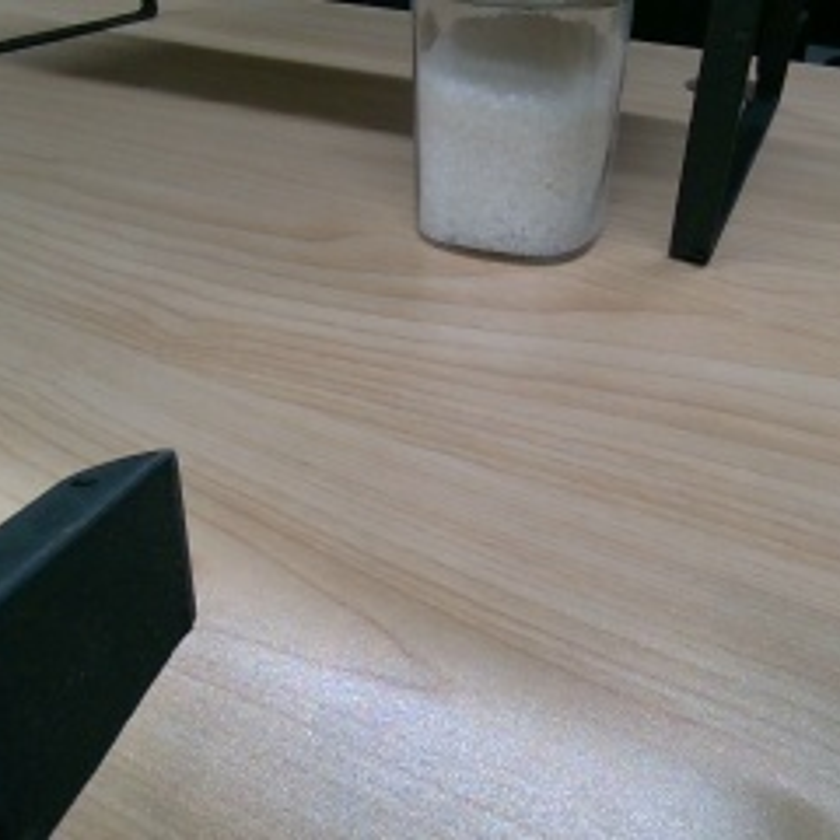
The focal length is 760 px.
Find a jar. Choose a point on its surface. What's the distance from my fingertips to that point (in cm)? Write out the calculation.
Where the fingertips would meet: pixel (545, 464), depth ≈ 11.2 cm
Jar: pixel (519, 61), depth ≈ 27.0 cm
Forward = object depth - fingertip depth = 27.0 - 11.2 = 15.8 cm
Right of the fingertips ≈ 0.3 cm
Down from the fingertips ≈ -13.4 cm
Total distance = sqrt(forward^2 + right^2 + down^2) = sqrt(15.8^2 + 0.3^2 + (-13.4)^2) = 20.7 cm
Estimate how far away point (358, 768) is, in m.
0.14
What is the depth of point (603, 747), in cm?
15.0
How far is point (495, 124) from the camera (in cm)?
28.5
